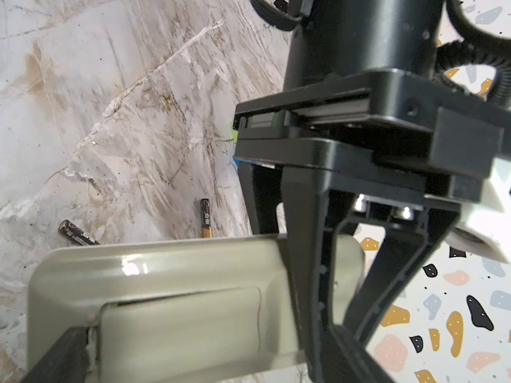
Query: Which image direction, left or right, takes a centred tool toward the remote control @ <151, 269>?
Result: left
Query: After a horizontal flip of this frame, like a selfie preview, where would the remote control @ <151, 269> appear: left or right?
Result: right
